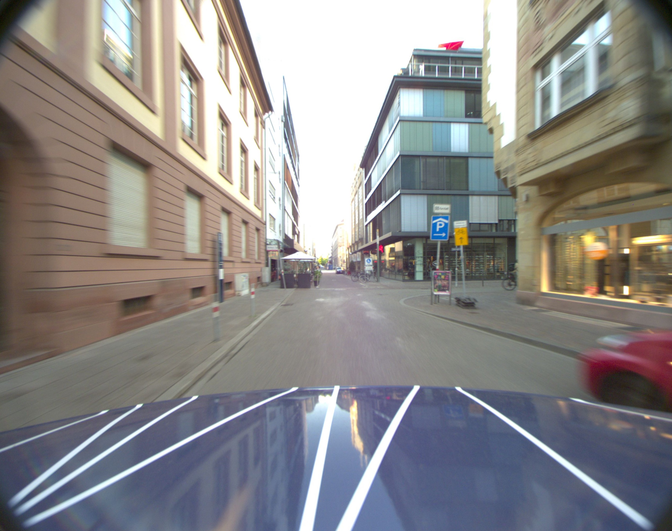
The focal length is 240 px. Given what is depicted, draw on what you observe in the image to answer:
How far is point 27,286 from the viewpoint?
3.74 metres

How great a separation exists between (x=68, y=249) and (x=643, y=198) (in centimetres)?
1390

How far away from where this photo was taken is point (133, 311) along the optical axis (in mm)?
5661

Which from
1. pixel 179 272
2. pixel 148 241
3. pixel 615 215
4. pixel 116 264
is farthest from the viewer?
pixel 615 215

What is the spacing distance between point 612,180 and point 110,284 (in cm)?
1148

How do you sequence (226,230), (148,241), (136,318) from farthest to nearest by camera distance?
(226,230) > (148,241) > (136,318)

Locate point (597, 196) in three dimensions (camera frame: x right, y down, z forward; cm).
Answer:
(729, -200, 660)

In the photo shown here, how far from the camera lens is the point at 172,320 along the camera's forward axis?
6.79 meters

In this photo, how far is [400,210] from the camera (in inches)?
796

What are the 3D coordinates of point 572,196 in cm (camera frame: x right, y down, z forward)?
(648, -196, 652)

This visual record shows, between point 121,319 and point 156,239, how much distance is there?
213cm

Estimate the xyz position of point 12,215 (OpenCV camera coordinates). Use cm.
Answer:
(-502, -81, 365)

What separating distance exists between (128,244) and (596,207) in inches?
544

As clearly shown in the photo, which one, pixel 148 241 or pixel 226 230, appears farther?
pixel 226 230

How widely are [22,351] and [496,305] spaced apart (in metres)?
12.0

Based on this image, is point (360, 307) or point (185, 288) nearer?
point (185, 288)

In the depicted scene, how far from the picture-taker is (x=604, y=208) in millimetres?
7988

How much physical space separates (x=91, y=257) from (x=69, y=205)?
37.3 inches

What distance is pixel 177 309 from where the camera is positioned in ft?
23.1

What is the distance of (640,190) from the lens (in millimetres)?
6093

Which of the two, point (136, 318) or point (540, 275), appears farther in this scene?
point (540, 275)

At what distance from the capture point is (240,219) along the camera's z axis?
12.7 metres

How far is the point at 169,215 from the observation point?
6.81 metres
